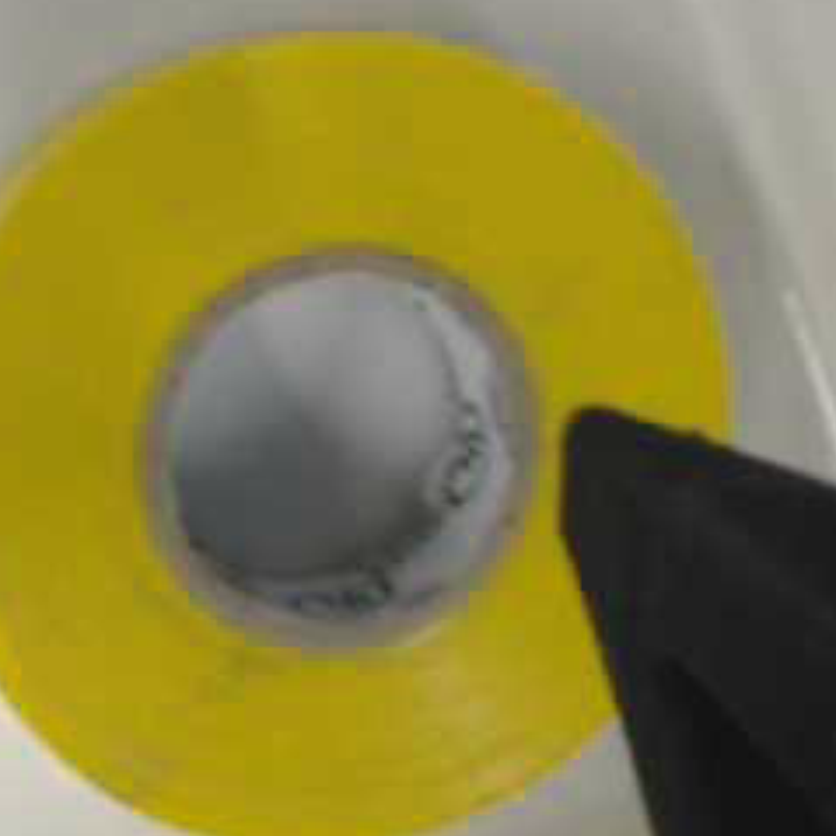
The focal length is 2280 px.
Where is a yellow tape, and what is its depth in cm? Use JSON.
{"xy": [334, 438], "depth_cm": 21.5}
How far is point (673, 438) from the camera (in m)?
0.141
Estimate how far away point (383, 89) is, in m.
0.200
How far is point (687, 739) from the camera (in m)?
0.134
